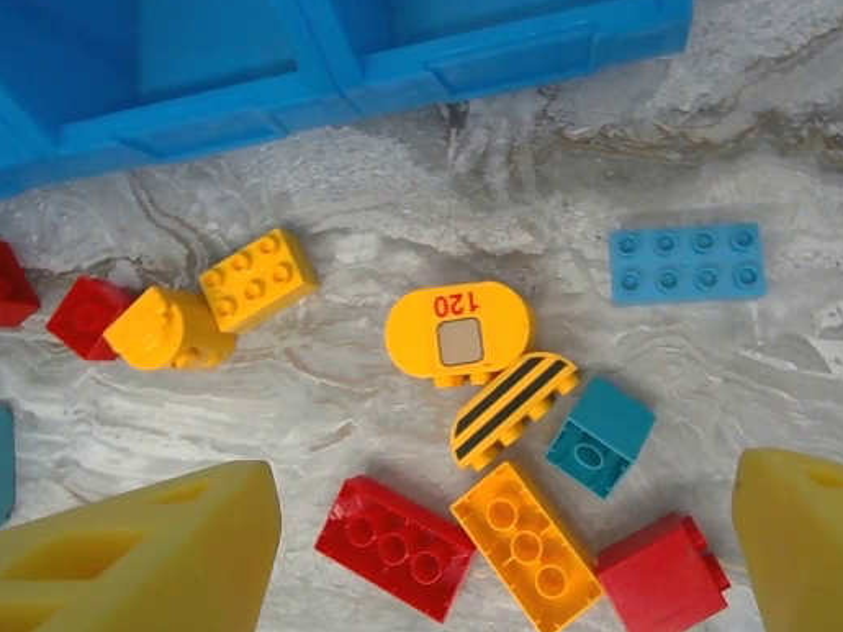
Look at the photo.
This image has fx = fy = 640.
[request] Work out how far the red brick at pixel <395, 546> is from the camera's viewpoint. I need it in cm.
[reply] 27.1 centimetres
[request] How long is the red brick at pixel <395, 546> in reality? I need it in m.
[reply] 0.064 metres
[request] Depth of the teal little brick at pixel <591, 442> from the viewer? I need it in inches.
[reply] 10.3 inches
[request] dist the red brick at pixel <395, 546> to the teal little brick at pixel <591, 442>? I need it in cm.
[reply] 9.5 centimetres
